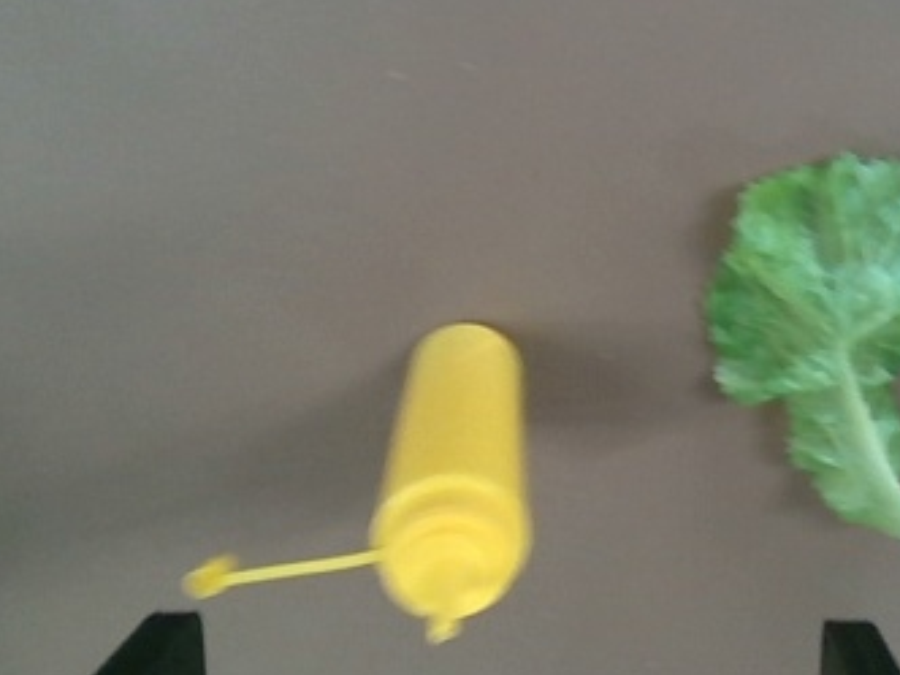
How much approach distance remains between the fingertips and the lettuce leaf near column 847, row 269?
27.6 cm.

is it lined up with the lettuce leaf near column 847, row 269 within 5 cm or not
No.

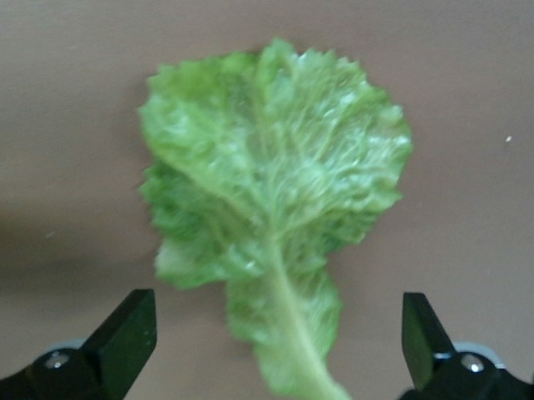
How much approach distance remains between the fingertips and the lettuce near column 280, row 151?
1.4 cm.

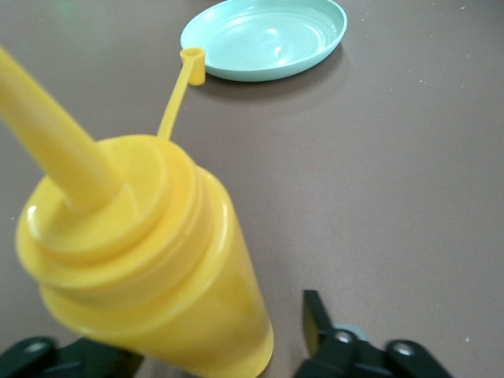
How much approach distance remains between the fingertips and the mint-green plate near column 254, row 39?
25.1 cm.

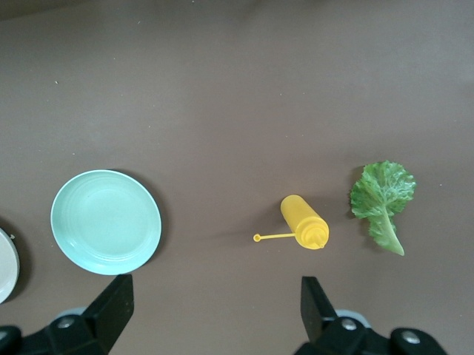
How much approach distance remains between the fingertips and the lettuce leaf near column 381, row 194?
34.5 cm.

